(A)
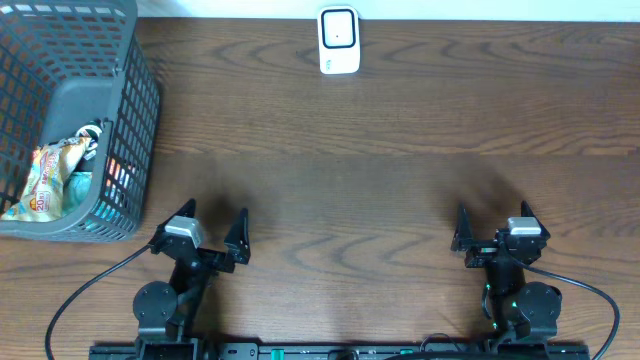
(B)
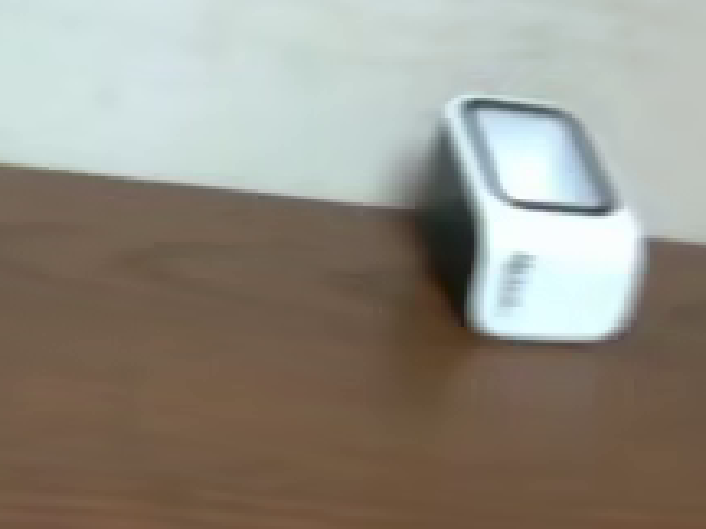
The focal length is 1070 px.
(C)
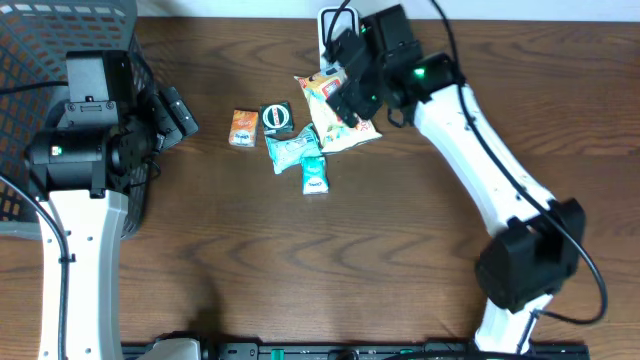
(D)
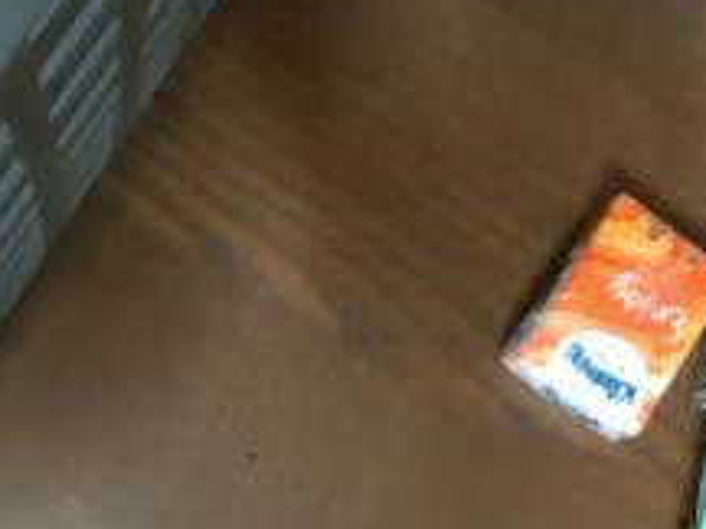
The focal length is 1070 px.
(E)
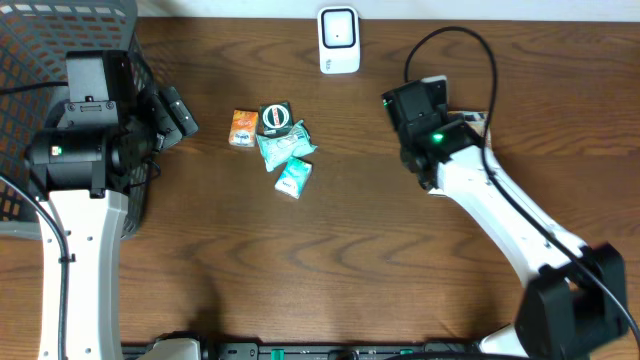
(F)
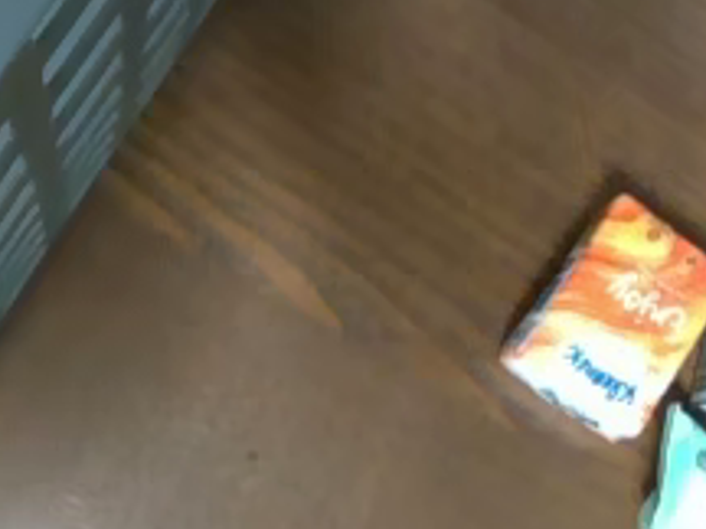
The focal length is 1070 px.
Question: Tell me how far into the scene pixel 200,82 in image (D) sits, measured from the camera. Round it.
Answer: 0.40 meters

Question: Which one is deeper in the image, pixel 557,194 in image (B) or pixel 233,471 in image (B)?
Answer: pixel 557,194 in image (B)

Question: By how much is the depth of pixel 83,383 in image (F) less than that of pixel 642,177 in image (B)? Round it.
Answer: 0.31 meters

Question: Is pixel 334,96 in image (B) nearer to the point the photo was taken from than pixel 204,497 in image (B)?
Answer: no

